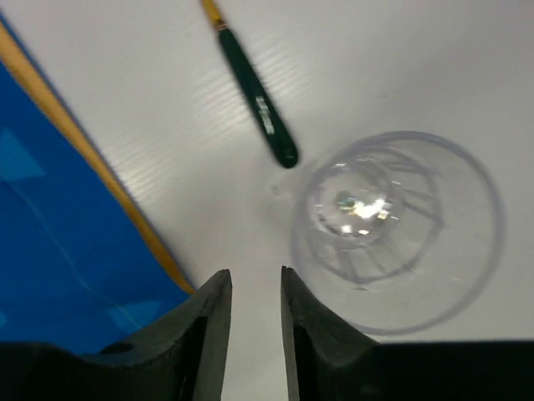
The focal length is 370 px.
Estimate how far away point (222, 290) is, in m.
0.120
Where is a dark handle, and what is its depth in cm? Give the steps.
Position in the image: (270, 122)
Edges: (221, 31), (293, 166)
Span in pixels = sqrt((293 - 221)^2 + (166 - 31)^2) = 153 px
Physical span: about 8.2 cm
Distance from the camera = focal length * physical span / span in pixels = 370 * 8.2 / 153 = 19.8 cm
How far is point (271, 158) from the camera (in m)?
0.222
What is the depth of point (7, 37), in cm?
19.3
